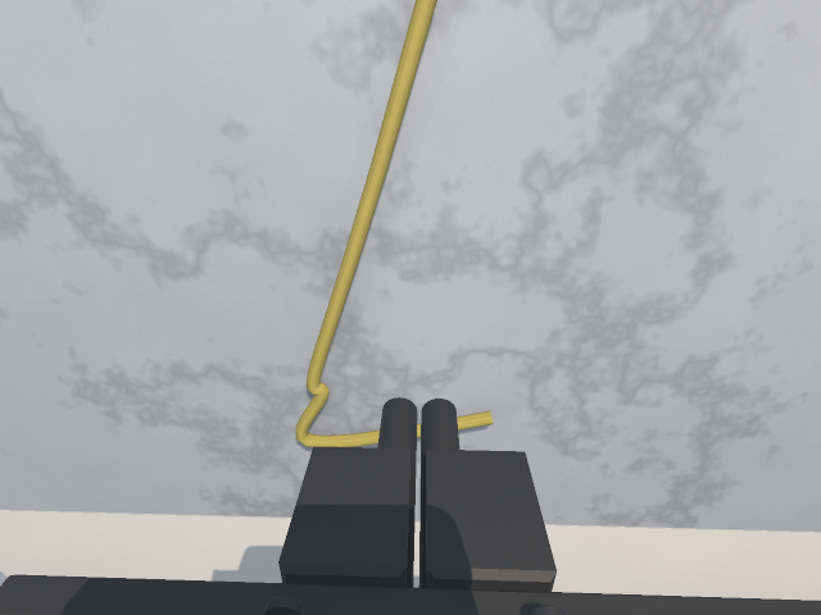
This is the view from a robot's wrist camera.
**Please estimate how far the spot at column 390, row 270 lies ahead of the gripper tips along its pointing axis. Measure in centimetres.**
Estimated 6.8 cm.

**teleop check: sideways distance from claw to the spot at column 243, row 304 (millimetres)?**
Close to 67 mm left.

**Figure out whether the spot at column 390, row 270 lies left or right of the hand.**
left

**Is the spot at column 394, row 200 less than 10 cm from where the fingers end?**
yes

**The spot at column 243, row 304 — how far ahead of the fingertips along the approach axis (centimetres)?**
Still 6.8 cm.

